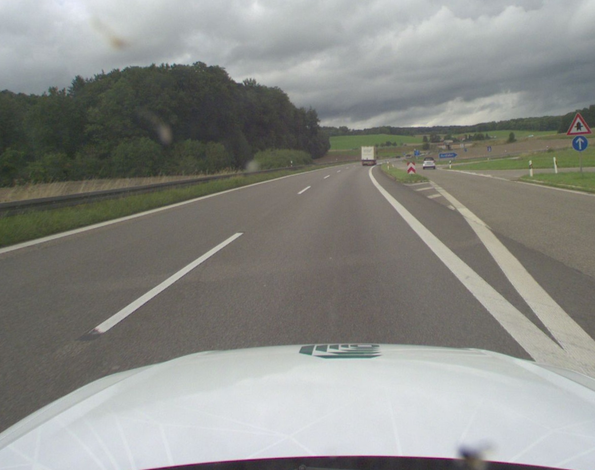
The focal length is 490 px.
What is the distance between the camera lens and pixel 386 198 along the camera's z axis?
18357 millimetres

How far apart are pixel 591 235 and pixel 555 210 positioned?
13.4 ft

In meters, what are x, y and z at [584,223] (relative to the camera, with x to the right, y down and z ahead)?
(6.23, -0.24, 10.26)

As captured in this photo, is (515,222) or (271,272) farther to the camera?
(515,222)

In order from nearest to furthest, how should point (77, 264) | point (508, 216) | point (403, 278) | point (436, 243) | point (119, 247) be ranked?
point (403, 278), point (77, 264), point (436, 243), point (119, 247), point (508, 216)

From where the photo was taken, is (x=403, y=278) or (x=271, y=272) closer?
(x=403, y=278)

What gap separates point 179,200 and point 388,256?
13048 millimetres

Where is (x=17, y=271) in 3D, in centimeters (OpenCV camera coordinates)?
(-394, 46, 742)

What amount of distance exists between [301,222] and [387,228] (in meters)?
2.31

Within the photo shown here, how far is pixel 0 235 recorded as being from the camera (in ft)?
32.1

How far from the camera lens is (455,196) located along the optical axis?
18.3 m

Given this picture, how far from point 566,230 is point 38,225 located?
11.0m

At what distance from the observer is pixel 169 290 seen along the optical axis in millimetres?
6137

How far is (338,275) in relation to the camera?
669 centimetres

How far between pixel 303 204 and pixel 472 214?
6.15m

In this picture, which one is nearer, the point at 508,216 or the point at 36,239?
the point at 36,239

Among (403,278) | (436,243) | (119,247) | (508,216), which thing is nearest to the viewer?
(403,278)

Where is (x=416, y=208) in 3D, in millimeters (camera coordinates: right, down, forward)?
(3673, -809, 14780)

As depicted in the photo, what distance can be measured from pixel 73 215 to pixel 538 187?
59.6ft

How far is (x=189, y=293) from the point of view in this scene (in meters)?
5.89

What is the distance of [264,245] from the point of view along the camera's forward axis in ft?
29.7

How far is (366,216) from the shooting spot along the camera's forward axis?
43.1 ft

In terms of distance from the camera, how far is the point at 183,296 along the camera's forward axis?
5781 mm
